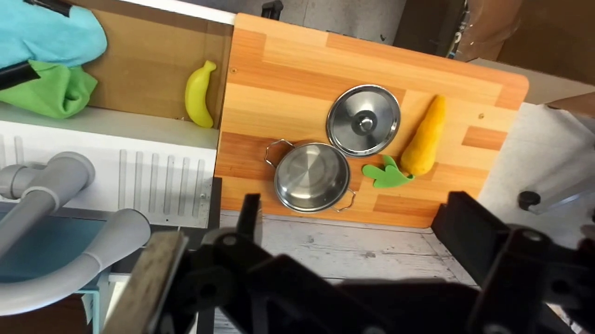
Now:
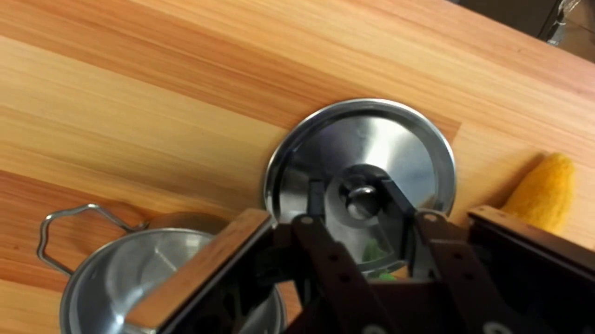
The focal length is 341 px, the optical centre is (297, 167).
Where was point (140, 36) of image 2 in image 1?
[288, 76]
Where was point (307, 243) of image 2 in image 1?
on the gripper
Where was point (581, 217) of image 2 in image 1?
[457, 119]
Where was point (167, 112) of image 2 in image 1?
[297, 102]
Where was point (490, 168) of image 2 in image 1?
[418, 105]
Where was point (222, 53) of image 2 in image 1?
[316, 78]
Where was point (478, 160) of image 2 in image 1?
[413, 102]
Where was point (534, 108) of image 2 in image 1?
[432, 80]
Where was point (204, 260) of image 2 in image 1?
on the gripper
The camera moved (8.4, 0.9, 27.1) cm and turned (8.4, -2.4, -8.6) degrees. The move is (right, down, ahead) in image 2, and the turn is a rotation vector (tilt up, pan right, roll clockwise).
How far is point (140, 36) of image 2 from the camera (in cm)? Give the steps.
In image 1: (288, 76)
Lens distortion: small
With the camera's turn undone = (288, 76) rotated by (-8.4, 2.4, 8.6) degrees = (312, 128)
Parallax in x = 312 − 140 = 172 px
Pixels from centre = 312 − 297 = 15 px
Depth = (focal length × move right − pixels from centre × move ahead) ÷ parallax = (341 × 8.4 − 15 × 27.1) ÷ 172 = (2864.4 − 406.5) ÷ 172 = 2457.9 ÷ 172 = 14.3 cm
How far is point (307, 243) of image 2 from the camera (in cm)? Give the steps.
In image 1: it moves with the camera, so can't triangulate
Estimated depth ≈ 10.8 cm
